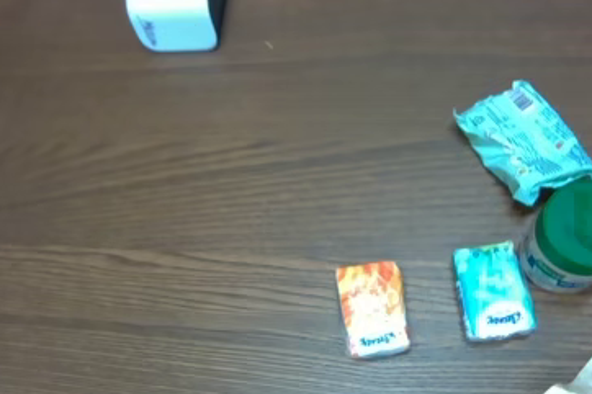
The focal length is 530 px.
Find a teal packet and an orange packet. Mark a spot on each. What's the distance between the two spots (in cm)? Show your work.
Teal packet: pixel (530, 151), depth ≈ 44.9 cm
Orange packet: pixel (370, 282), depth ≈ 44.0 cm
Difference across the image ≈ 17.7 cm
Depth difference = 44.9 - 44.0 = 0.9 cm
Distance = √(difference across the image² + depth difference²) = √(17.7² + 0.9²) = 17.7 cm
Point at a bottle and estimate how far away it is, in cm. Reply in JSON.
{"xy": [581, 241], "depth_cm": 36.4}
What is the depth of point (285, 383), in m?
0.457
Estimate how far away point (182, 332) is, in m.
0.488
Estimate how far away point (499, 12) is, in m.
0.520
